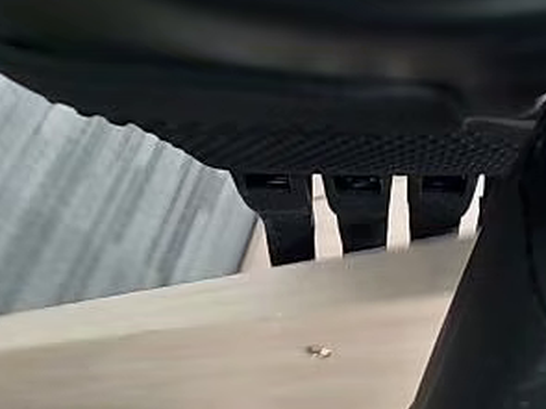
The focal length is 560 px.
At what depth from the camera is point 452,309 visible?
2.65 inches

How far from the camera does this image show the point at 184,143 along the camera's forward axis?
9.2 cm

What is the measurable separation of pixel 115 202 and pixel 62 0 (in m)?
0.803

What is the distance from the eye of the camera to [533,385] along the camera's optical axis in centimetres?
5.4

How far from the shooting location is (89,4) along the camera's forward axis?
2.26 inches

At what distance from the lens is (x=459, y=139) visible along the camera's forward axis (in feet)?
0.242

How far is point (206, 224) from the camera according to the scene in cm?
93.4

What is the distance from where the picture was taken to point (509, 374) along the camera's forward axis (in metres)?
0.055

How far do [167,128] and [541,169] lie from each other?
0.050m

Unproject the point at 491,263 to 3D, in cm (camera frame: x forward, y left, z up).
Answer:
(5.8, -2.4, -0.6)

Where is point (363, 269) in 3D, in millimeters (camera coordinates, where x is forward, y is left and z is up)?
(137, -22, -15)

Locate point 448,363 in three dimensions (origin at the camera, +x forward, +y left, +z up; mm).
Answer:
(64, -21, -19)

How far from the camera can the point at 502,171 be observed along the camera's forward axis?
8.1 centimetres

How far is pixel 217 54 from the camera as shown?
0.191 ft

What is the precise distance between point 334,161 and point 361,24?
4.3 centimetres
